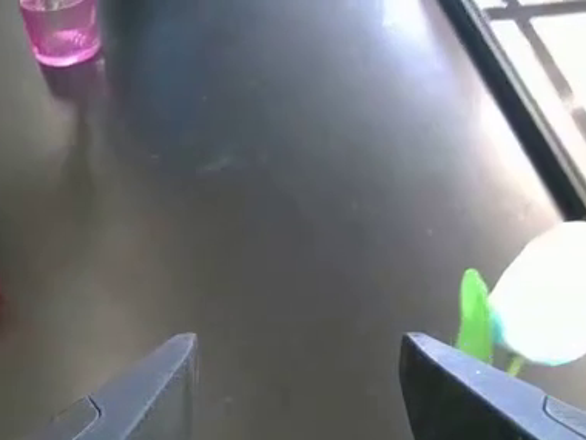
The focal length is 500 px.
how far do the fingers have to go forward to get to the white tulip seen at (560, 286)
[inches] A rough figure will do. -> 2 in
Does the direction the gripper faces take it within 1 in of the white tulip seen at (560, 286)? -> No
